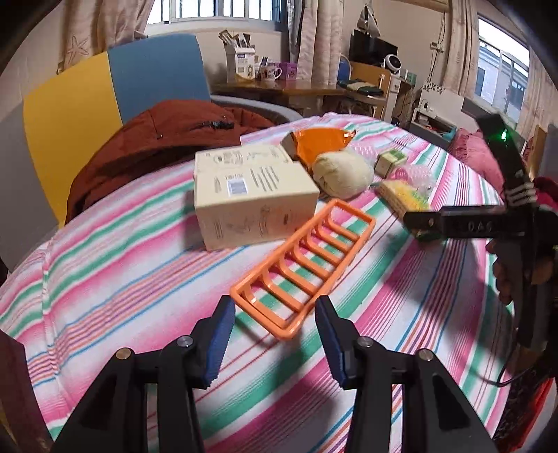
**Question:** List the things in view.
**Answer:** White box, orange rack, rounded white object, yellowish packet, striped sheet, brown cloth, black grippers, desk, curtains

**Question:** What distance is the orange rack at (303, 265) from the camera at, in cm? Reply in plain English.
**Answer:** 17.4cm or so.

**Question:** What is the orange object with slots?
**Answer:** It is an orange rack with a row of rectangular openings.

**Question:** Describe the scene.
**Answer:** Several objects, including a white box and an orange slotted rack, lie on a bed with a striped sheet. Black gripper jaws reach in from the bottom, and another black gripper is at the right. A cluttered desk and windows are in the background.

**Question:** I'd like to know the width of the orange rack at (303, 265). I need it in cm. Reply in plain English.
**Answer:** Roughly 5.1cm.

